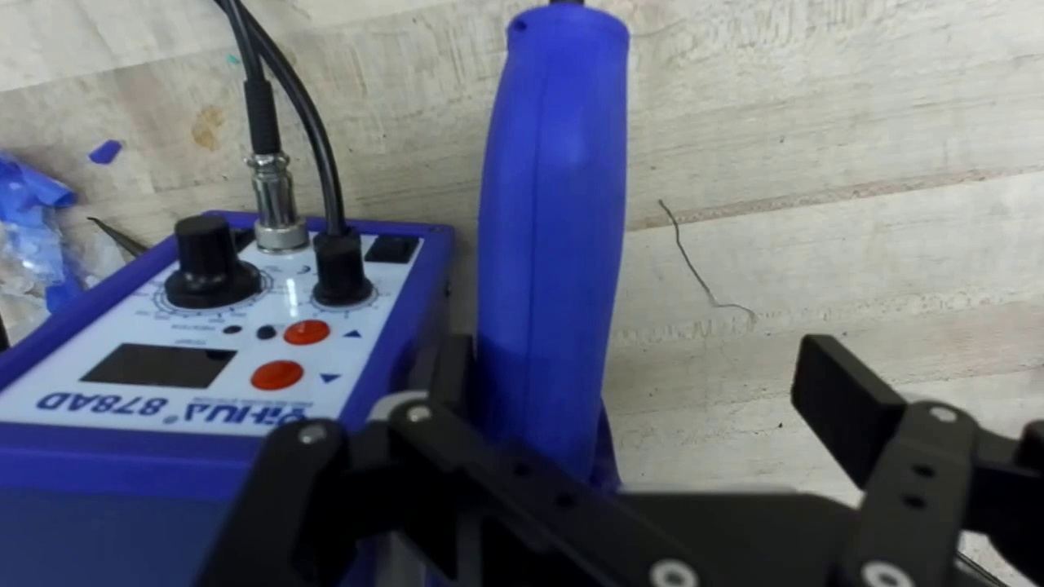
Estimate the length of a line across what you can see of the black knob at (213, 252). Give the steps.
True size ≈ 2.7 cm
Edge pixels: (213, 215), (213, 306)
Size in pixels = 306 - 215 = 91 px
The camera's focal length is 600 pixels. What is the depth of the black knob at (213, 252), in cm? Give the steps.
Distance = focal length * true size / size in pixels = 600 * 2.7 / 91 = 17.8 cm
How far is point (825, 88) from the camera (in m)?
0.212
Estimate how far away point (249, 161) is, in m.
0.197
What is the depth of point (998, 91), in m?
0.210
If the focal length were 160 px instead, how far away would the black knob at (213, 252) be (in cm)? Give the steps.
Distance = focal length * true size / size in pixels = 160 * 2.7 / 91 = 4.7 cm
